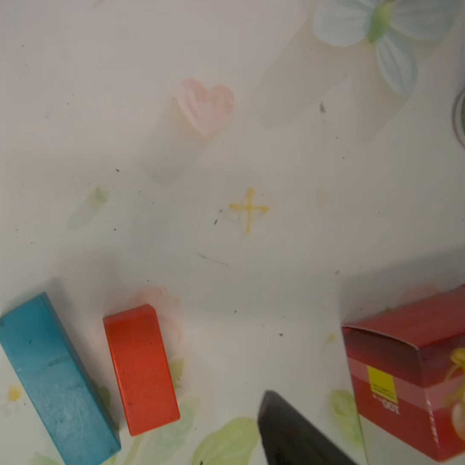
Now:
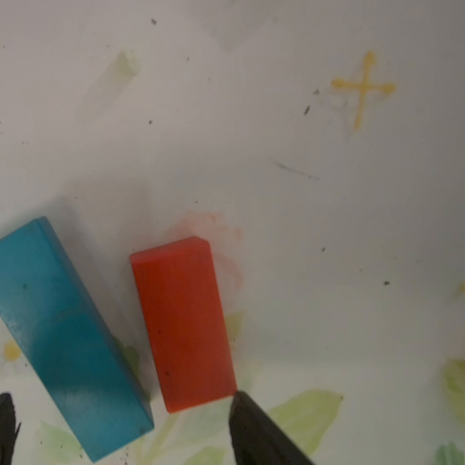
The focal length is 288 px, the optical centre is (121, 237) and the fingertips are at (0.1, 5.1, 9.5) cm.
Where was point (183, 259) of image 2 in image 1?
[139, 320]
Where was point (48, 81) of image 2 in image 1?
[49, 205]
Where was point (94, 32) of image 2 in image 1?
[80, 176]
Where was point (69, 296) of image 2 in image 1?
[60, 348]
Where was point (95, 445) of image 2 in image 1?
[76, 464]
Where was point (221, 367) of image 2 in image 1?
[169, 399]
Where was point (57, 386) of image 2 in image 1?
[49, 417]
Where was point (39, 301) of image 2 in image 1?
[40, 352]
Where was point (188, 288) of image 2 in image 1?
[142, 340]
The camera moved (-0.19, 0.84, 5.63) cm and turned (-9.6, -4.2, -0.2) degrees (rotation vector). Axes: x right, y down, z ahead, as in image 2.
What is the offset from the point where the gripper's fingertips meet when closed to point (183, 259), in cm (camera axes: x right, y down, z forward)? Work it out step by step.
Match in image 1: (139, 320)
Lens distortion: small
With the camera's turn undone = (139, 320) rotated by (9.6, 4.2, 0.2) degrees = (159, 270)
Parallax in x = 159 − 183 = -24 px
Pixels from centre = 159 − 121 = 38 px
Depth = (focal length × move right − pixels from centre × move ahead) ÷ parallax = (288 × (-0.19) − 38 × 5.63) ÷ (-24) = (-54.72 − 213.94) ÷ (-24) = -268.66 ÷ (-24) = 11.2 cm
Right of the camera = (x − centre x) × depth ÷ focal length = (183 − 121) × 11.2 ÷ 288 = 2.4 cm
Down from the camera = (y − centre y) × depth ÷ focal length = (259 − 237) × 11.2 ÷ 288 = 0.9 cm
Offset = (right, down, depth) − fingertips = (2.4, 0.9, 11.2) − (0.1, 5.1, 9.5) = (2.3, -4.2, 1.7) cm
Between the fingers? no
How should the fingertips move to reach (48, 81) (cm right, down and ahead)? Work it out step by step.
Match in image 1: (49, 205)
Lens distortion: small, but non-square pixels can throw off triangulation
Depth by eye ≈ 10.6 cm
Right of the camera ≈ -2.7 cm
Down from the camera ≈ -5.4 cm
Offset = (right, down, depth) − fingertips = (-2.7, -5.4, 10.6) − (0.1, 5.1, 9.5) = (-2.8, -10.5, 1.1) cm
Between the fingers? no
